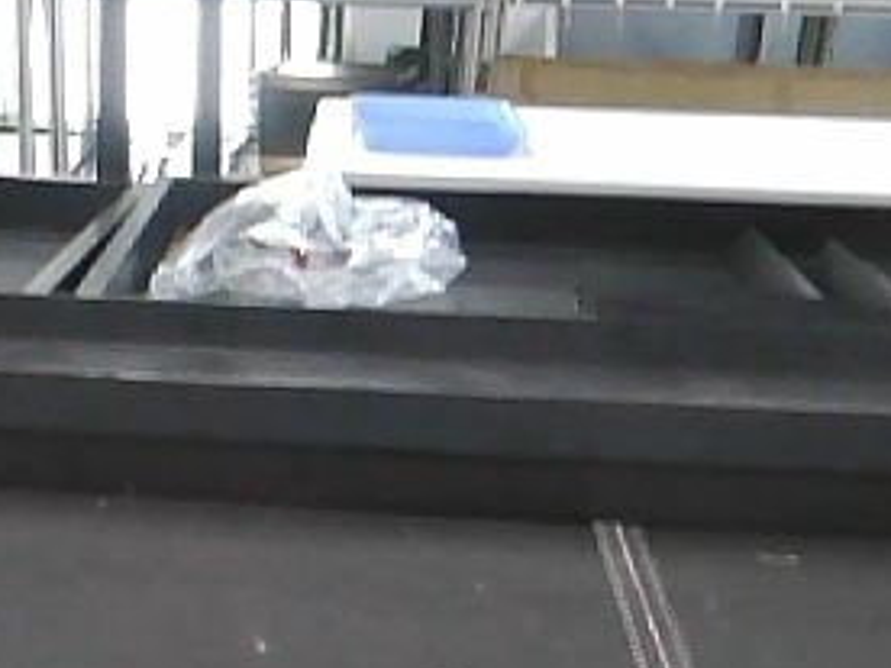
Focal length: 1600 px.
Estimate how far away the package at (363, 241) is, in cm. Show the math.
Physical span: about 27.0 cm
Edges: (195, 231), (456, 247)
Span in pixels = sqrt((456 - 195)^2 + (247 - 231)^2) = 261 px
Depth = focal length * physical span / span in pixels = 1600 * 27.0 / 261 = 165.5 cm
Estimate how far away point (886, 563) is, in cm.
89.7
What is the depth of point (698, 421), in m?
0.910
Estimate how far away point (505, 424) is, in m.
0.922
